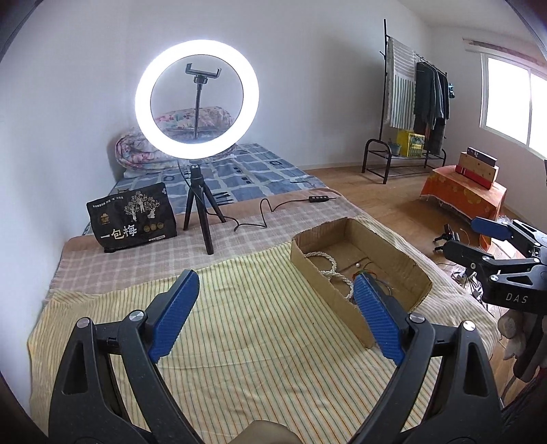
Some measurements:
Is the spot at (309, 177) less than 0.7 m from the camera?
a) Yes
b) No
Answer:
b)
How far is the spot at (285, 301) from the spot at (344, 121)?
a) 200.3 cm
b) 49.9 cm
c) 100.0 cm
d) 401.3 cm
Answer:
a)
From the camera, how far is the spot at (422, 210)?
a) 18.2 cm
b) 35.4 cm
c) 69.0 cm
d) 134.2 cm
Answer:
d)
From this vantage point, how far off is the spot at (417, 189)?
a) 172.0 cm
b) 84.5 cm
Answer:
a)
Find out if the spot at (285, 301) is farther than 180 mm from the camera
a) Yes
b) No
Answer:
a)
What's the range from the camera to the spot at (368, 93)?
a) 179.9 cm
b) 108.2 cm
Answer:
a)
